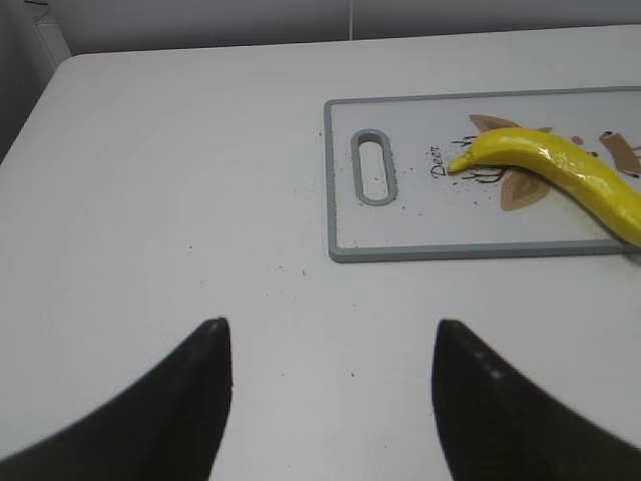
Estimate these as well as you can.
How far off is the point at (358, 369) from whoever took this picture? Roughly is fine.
36 cm.
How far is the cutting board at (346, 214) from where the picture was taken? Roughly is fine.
45 cm.
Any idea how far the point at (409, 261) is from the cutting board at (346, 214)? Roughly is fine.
7 cm.
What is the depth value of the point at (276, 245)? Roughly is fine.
44 cm.
